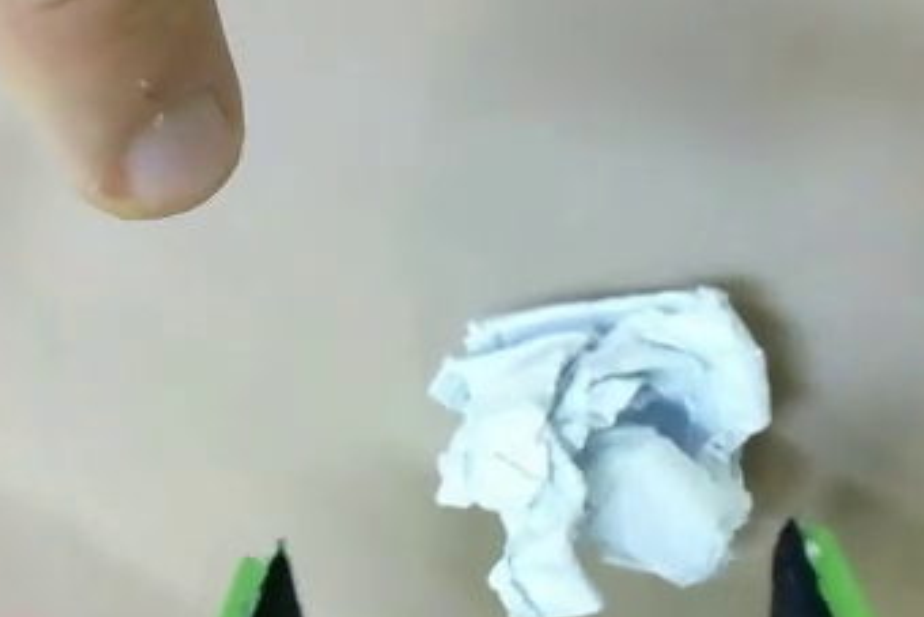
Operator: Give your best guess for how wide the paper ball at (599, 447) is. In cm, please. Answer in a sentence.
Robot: My estimate is 5.4 centimeters.
